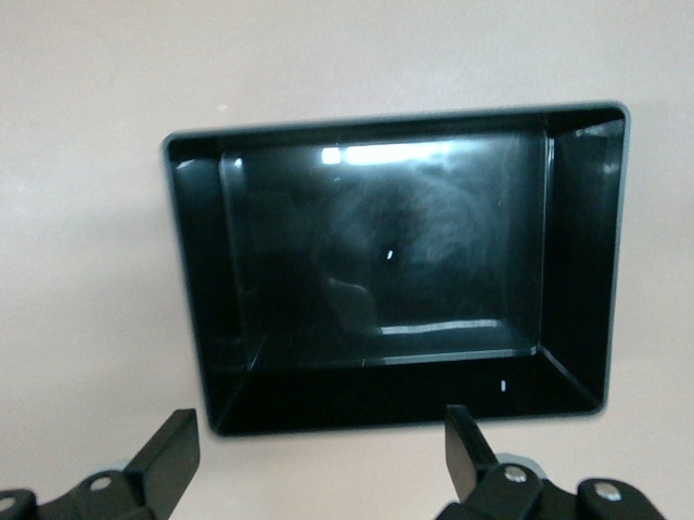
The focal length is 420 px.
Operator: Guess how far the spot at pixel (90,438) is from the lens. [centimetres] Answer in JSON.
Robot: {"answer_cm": 44.9}
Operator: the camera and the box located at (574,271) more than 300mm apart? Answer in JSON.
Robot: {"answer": true}
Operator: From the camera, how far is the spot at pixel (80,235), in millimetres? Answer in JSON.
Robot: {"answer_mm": 397}
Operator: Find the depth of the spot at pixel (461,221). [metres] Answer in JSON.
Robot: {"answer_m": 0.391}
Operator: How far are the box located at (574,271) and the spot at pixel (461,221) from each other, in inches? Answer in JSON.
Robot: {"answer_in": 4.1}
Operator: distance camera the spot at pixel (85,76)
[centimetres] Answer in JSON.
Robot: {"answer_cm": 36.4}
